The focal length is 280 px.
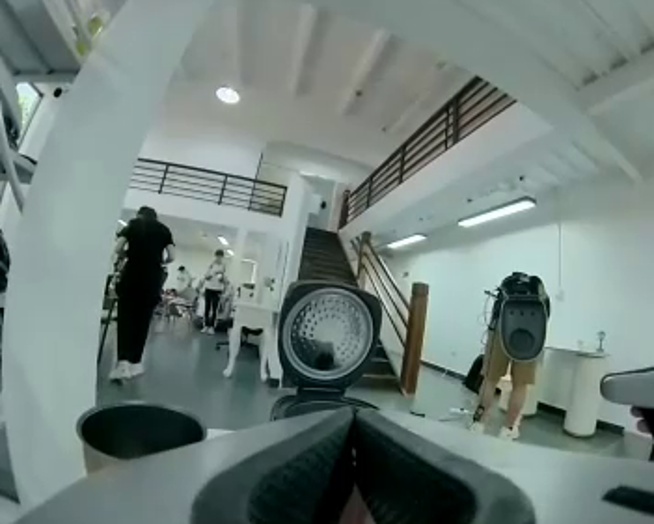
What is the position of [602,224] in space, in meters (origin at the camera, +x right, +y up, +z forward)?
(2.846, 0.427, 2.152)

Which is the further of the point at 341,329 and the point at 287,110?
the point at 287,110

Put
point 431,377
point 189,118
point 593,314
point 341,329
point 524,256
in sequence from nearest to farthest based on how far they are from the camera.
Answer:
1. point 341,329
2. point 593,314
3. point 524,256
4. point 431,377
5. point 189,118

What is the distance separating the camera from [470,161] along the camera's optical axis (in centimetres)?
263.7

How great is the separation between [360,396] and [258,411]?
1101mm

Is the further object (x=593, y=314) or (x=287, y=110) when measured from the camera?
(x=287, y=110)

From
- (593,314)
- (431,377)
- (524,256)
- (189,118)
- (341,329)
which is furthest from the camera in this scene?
(189,118)

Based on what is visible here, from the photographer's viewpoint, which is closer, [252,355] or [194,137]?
[252,355]

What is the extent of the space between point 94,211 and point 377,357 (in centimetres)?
327.8

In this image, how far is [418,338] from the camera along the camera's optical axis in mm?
2982

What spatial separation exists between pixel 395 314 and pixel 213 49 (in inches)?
241.60

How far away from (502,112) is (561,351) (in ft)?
8.02

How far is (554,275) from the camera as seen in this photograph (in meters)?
2.64

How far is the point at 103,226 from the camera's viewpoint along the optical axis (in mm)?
794

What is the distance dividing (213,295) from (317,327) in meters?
4.49

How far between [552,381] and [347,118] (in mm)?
6640

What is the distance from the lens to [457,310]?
3.97 metres

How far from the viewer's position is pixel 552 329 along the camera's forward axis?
98.54 inches

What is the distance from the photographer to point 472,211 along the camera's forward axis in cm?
373.9

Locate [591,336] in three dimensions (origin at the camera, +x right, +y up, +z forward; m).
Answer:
(2.592, -0.713, 2.038)

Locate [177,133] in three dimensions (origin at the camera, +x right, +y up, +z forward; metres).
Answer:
(-3.401, 2.936, 5.760)

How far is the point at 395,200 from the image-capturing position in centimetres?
419.0

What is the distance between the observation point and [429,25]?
121.0 cm
